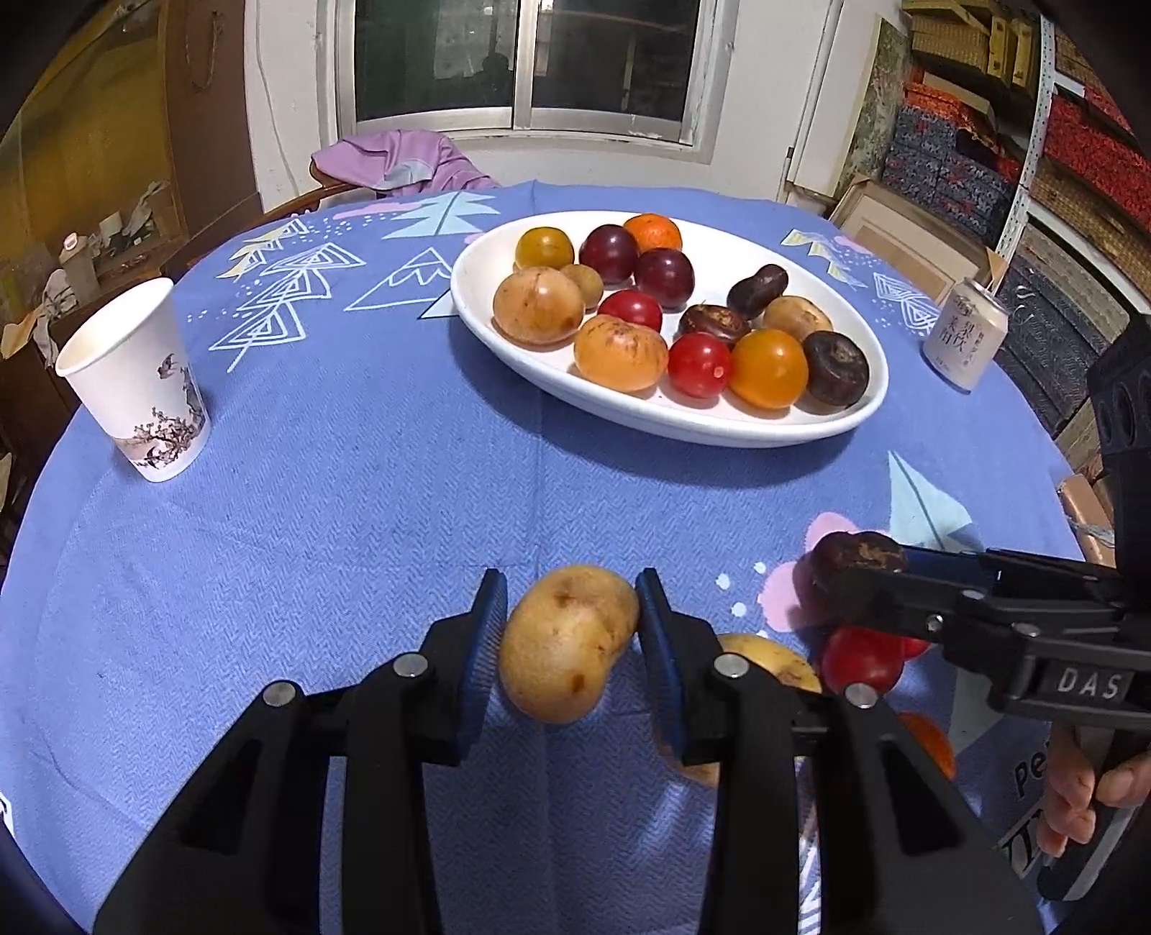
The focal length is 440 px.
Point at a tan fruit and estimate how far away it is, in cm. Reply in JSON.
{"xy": [565, 644], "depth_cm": 9.5}
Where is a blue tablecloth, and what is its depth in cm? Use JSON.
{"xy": [324, 518], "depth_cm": 15.4}
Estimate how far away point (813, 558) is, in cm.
14.3
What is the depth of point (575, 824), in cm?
9.6
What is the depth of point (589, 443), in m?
0.189
